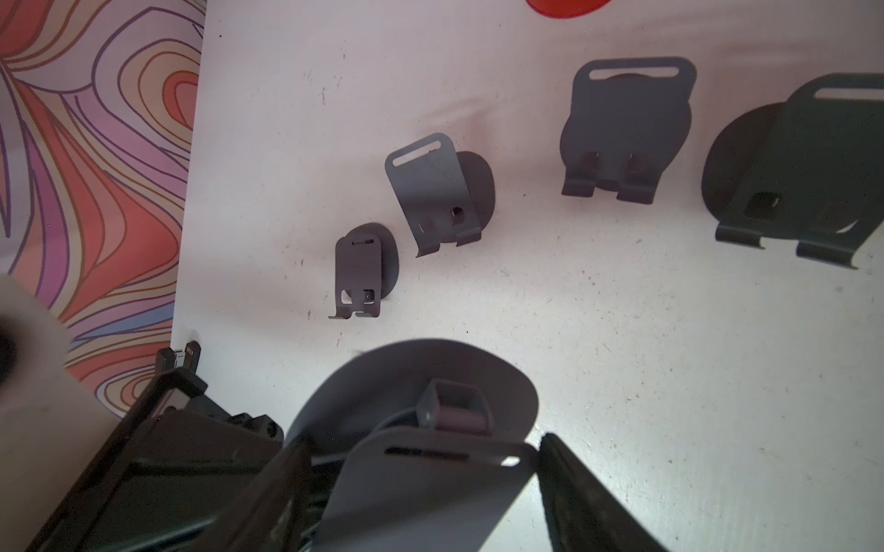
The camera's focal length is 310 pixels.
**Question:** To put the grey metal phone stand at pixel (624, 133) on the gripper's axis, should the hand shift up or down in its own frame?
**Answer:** up

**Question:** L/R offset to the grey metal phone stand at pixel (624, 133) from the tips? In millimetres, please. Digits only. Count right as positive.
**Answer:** 124

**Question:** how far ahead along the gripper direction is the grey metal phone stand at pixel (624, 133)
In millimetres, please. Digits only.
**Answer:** 152

